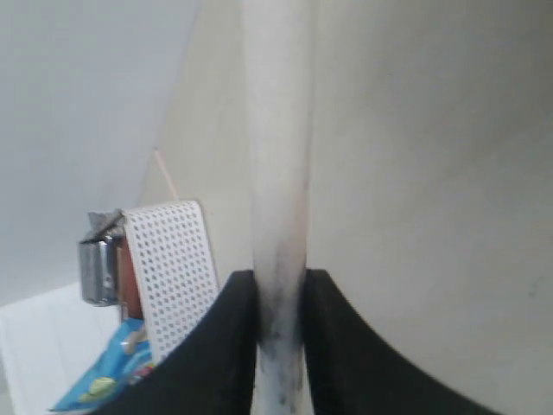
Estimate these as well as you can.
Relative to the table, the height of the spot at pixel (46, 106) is 5.5 in.
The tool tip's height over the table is 5.9 in.
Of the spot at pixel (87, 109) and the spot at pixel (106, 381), the spot at pixel (87, 109) is lower.
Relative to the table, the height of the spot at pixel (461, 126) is 0.0 in.
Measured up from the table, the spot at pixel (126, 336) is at 4.5 in.
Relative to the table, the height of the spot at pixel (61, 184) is 4.8 in.
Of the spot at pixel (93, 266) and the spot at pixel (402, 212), the spot at pixel (402, 212) is lower.
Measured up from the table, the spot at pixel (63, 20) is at 5.0 in.
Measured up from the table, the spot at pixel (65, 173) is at 4.6 in.
